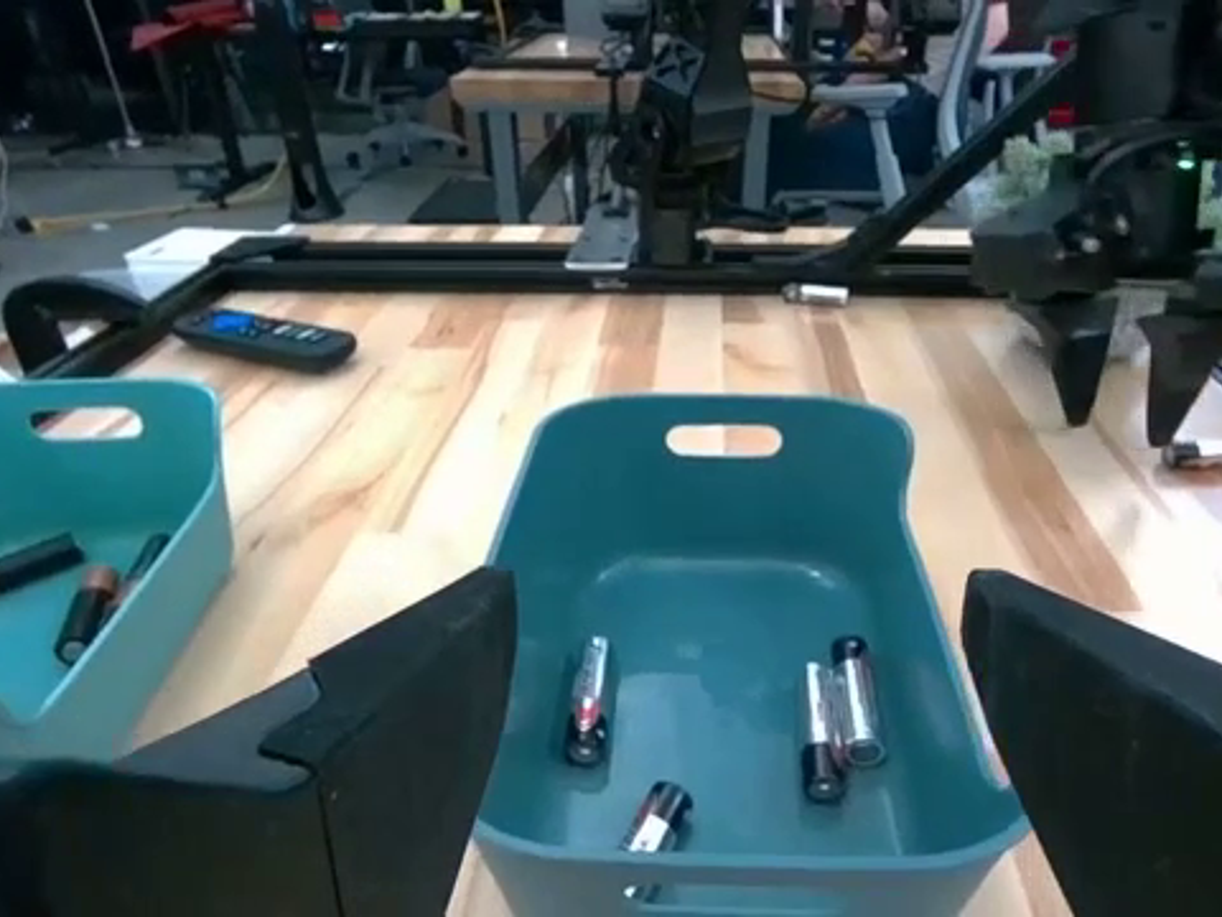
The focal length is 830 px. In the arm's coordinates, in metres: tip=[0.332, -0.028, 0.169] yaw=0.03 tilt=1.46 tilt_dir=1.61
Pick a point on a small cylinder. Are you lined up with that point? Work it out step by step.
Small cylinder: pixel (851, 653)
Going straight down, the gripper lands: below the picture
Offset right in the picture ~ 0.054 m
Offset up in the picture ~ 0.152 m
Picture right, in the arm's axes = (cos(yaw), sin(yaw)) = (cos(0.03), sin(0.03)) = (1.000, 0.030)
Picture up, in the arm's axes = (-sin(yaw), cos(yaw)) = (-0.030, 1.000)
Move = offset right * picture right + offset up * picture up = 0.054 * (1.000, 0.030) + 0.152 * (-0.030, 1.000) = (0.049, 0.154) m
Target = tip + move = (0.332, -0.028) + (0.049, 0.154) = (0.381, 0.126) m
Length of the move = sqrt(0.049**2 + 0.154**2) = 0.162 m
Lined up (within 0.02 m)? 0.162 >= 0.02, so no
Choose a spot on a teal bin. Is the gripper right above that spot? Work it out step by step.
Teal bin: pixel (716, 559)
Going straight down, the gripper lands: below the picture
Offset right in the picture ~ 0.007 m
Offset up in the picture ~ 0.219 m
Picture right, in the arm's axes = (cos(yaw), sin(yaw)) = (cos(0.03), sin(0.03)) = (1.000, 0.030)
Picture up, in the arm's axes = (-sin(yaw), cos(yaw)) = (-0.030, 1.000)
Move = offset right * picture right + offset up * picture up = 0.007 * (1.000, 0.030) + 0.219 * (-0.030, 1.000) = (0.000, 0.219) m
Target = tip + move = (0.332, -0.028) + (0.000, 0.219) = (0.332, 0.191) m
Length of the move = sqrt(0.000**2 + 0.219**2) = 0.219 m
Lined up (within 0.02 m)? 0.219 >= 0.02, so no
